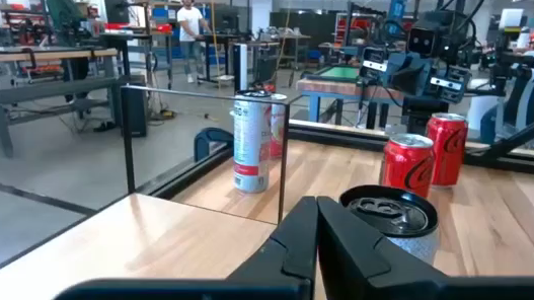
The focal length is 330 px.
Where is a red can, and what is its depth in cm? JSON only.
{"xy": [408, 160], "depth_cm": 39.8}
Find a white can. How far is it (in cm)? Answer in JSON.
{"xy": [252, 111], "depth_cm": 48.1}
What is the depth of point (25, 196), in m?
2.235
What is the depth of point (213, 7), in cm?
467.0
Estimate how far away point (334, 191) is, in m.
0.549
